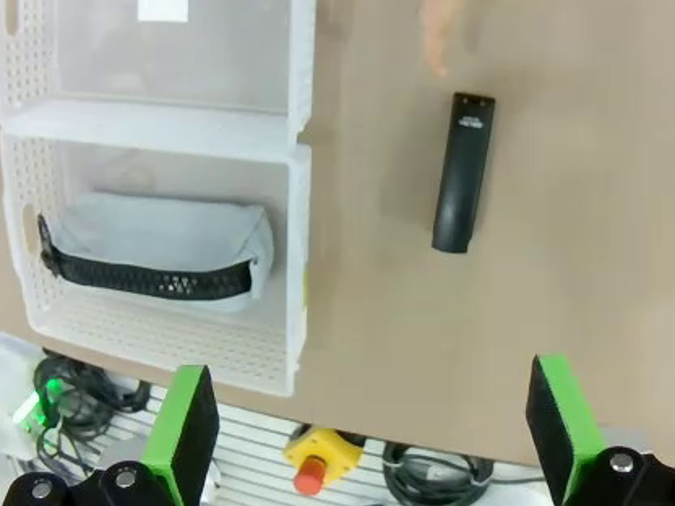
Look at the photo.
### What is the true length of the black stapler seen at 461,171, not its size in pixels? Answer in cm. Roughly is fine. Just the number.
12

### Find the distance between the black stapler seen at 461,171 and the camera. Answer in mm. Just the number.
418

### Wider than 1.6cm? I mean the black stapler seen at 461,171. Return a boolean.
true

